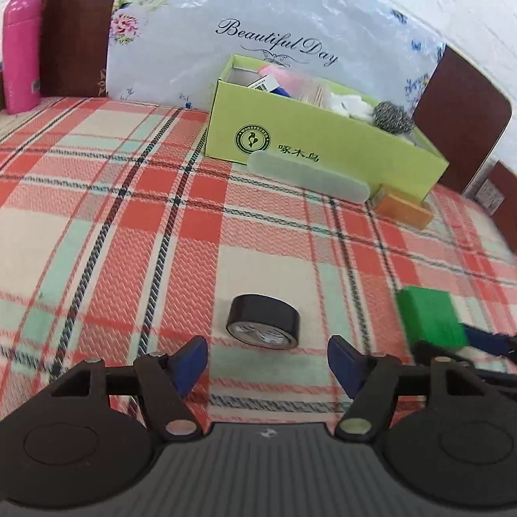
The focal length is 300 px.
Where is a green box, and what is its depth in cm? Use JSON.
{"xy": [352, 148], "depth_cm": 28.7}
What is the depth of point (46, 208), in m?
0.19
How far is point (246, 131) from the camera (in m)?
0.27
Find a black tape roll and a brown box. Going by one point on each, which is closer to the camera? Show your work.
Black tape roll: at (259, 320), depth: about 16.2 cm
Brown box: at (513, 212), depth: about 42.3 cm
Depths: 16.2 < 42.3
Answer: black tape roll
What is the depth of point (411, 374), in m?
0.09
